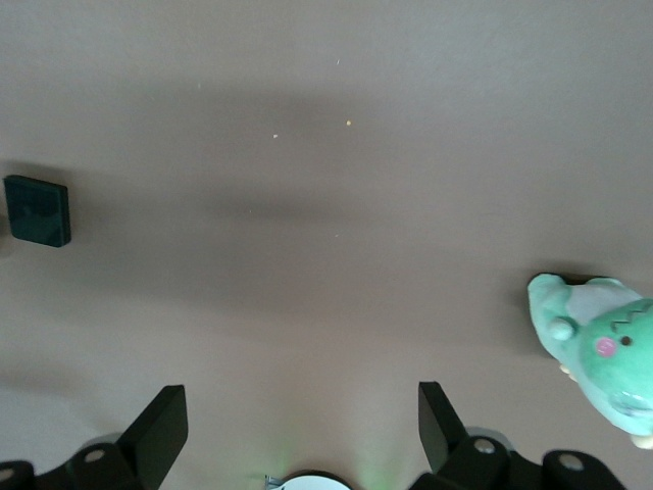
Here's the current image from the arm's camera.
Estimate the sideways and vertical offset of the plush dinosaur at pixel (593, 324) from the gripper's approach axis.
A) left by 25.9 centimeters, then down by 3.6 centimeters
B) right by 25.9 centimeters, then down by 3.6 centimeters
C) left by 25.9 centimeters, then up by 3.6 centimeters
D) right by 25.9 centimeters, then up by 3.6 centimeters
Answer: B
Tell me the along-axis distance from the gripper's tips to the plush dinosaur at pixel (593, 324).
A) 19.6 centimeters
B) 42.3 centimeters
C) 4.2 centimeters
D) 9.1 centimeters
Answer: A
